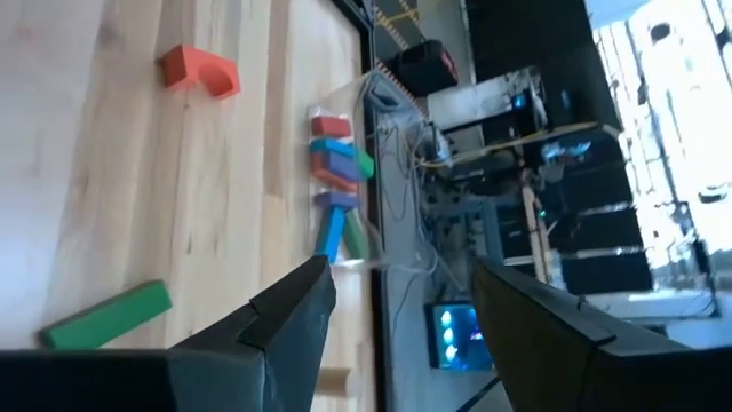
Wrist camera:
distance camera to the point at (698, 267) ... 3.089 metres
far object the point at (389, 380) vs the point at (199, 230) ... The point at (389, 380)
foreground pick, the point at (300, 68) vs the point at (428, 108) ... The point at (300, 68)
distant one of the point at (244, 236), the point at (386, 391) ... The point at (386, 391)
